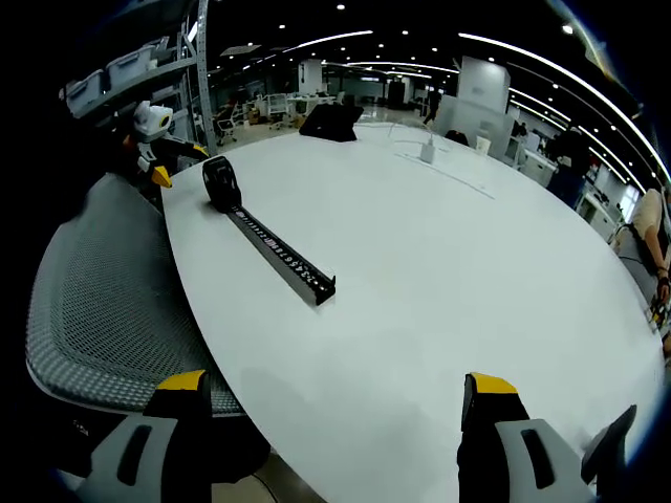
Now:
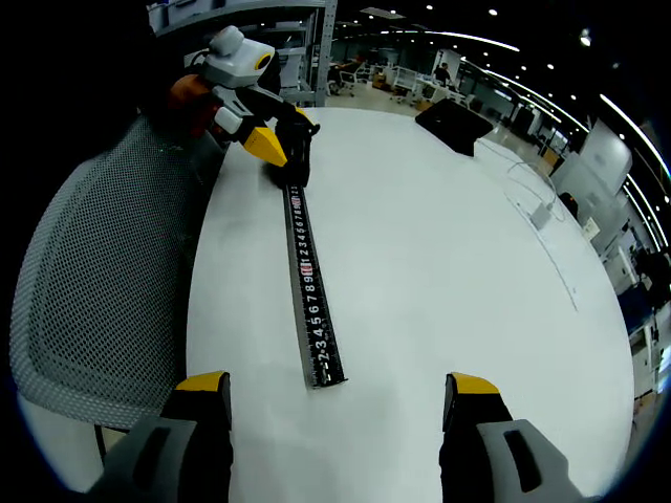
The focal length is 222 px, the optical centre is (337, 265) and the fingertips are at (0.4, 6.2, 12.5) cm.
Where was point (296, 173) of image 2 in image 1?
[231, 197]
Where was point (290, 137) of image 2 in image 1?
[217, 169]
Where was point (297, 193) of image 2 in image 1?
[238, 209]
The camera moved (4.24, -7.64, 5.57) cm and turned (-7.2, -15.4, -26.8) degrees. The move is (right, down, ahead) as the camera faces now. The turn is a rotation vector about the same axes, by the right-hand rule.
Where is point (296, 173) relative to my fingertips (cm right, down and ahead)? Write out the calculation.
Same point in image 1: (231, 197)
Lens distortion: too large to triangulate
Estimated depth ≈ 26.4 cm
Right of the camera ≈ -5.3 cm
Down from the camera ≈ -11.8 cm
Offset = (right, down, depth) − fingertips = (-5.3, -11.8, 26.4) − (0.4, 6.2, 12.5) = (-5.7, -18.0, 13.9) cm
Between the fingers? no
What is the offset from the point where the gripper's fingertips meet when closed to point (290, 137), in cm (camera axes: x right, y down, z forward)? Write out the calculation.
Same point in image 1: (217, 169)
Lens distortion: too large to triangulate
Estimated depth ≈ 24.2 cm
Right of the camera ≈ -5.9 cm
Down from the camera ≈ -16.0 cm
Offset = (right, down, depth) − fingertips = (-5.9, -16.0, 24.2) − (0.4, 6.2, 12.5) = (-6.3, -22.2, 11.7) cm
Between the fingers? no
